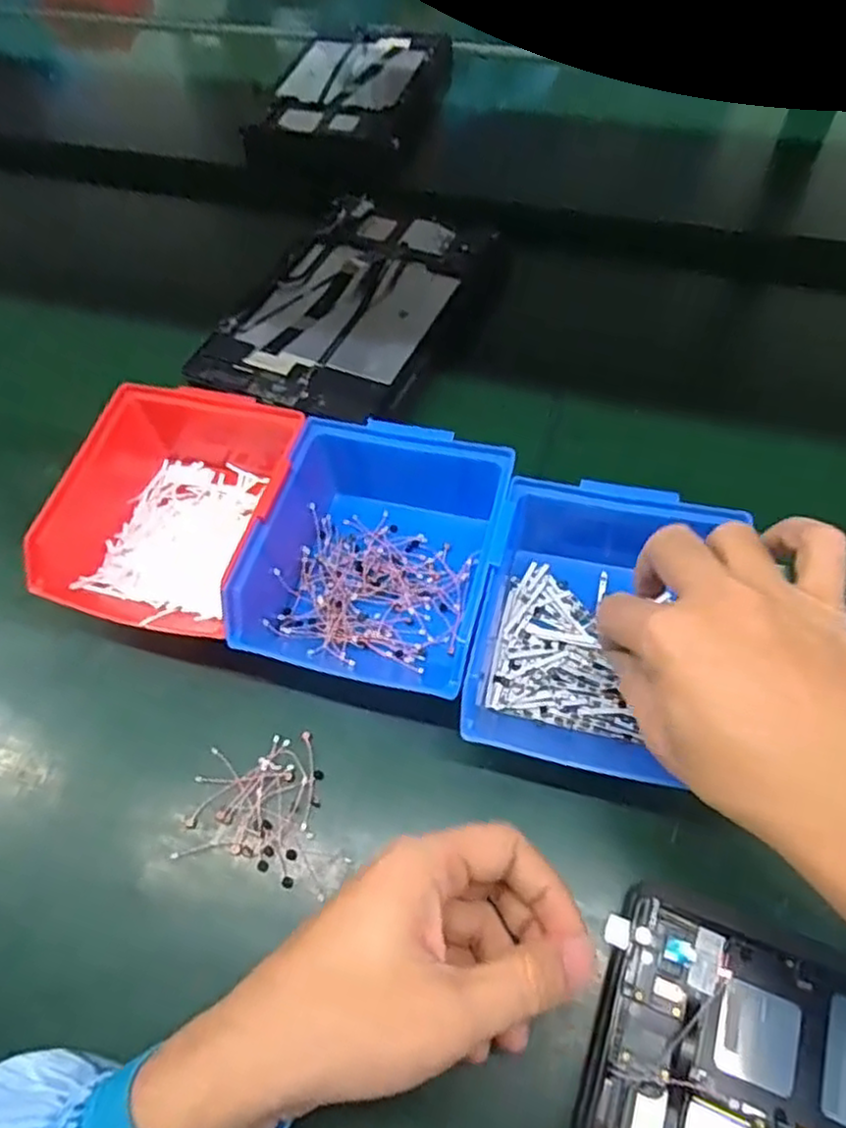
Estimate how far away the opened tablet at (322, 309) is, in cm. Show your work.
Endpoints: (183, 375), (498, 238)
Actual size ≈ 25.9 cm
Apparent size = sqrt((498 - 183)^2 + (375 - 238)^2) = 344 px
Focal length ≈ 700 px
Distance = focal length * actual size / apparent size = 700 * 25.9 / 344 = 52.7 cm
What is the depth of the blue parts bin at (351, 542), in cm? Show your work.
Endpoints: (394, 423), (333, 674)
Actual size ≈ 14.2 cm
Apparent size = sqrt((394 - 333)^2 + (674 - 423)^2) = 258 px
Distance = focal length * actual size / apparent size = 700 * 14.2 / 258 = 38.5 cm
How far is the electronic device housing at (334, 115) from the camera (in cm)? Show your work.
Endpoints: (242, 129), (425, 129)
Actual size ≈ 19.3 cm
Apparent size = 425 - 242 = 183 px
Distance = focal length * actual size / apparent size = 700 * 19.3 / 183 = 73.8 cm
